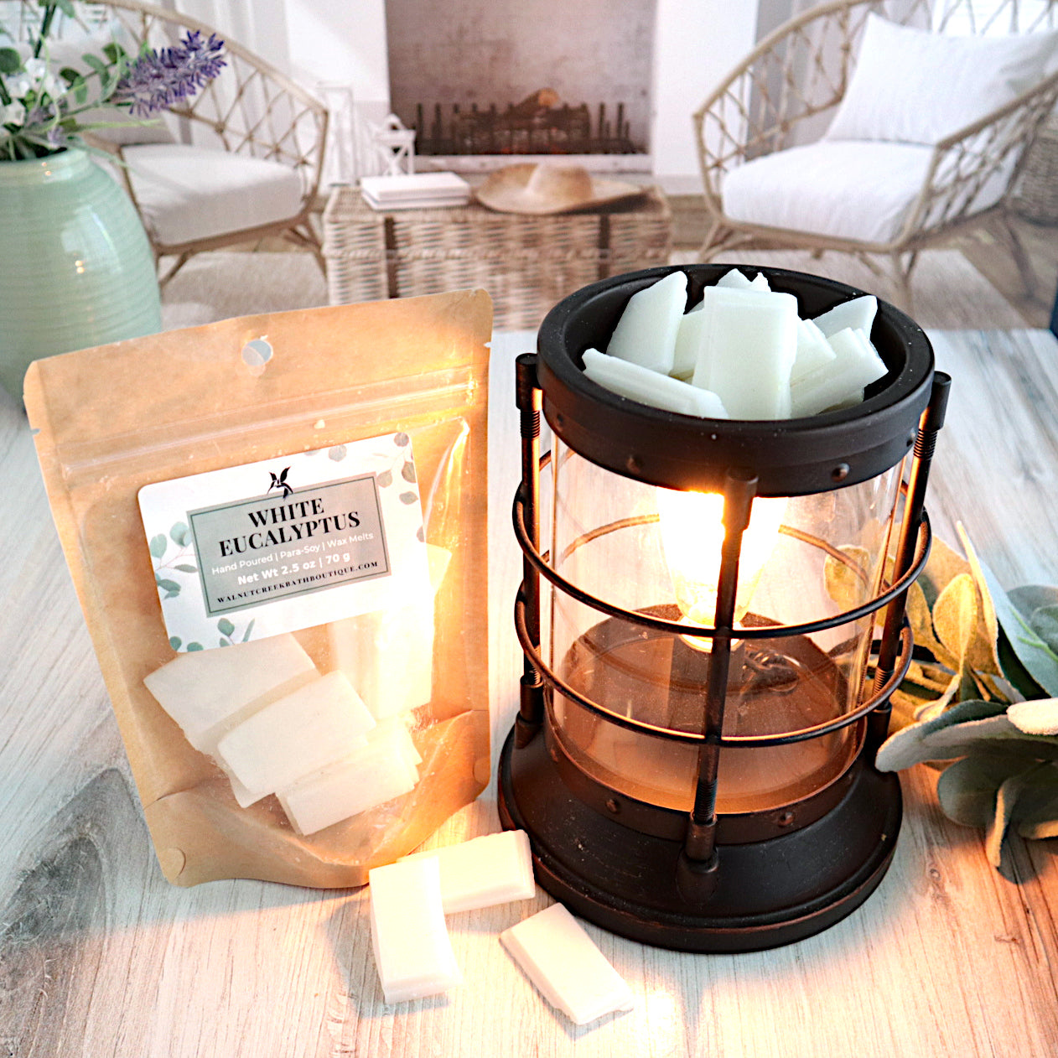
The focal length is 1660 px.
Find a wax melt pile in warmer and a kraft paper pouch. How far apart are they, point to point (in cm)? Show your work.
Wax melt pile in warmer: at (738, 351), depth ≈ 46.5 cm
Kraft paper pouch: at (283, 574), depth ≈ 50.9 cm
Offset in the image plane ≈ 14.8 cm
Depth offset = 50.9 - 46.5 = 4.4 cm
Straight-line distance = sqrt(offset in the image plane^2 + depth offset^2) = sqrt(14.8^2 + 4.4^2) = 15.4 cm
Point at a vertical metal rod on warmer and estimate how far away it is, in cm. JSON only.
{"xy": [718, 667], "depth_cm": 47.4}
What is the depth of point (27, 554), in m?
0.723
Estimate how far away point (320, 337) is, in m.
0.499
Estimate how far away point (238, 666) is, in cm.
51.6
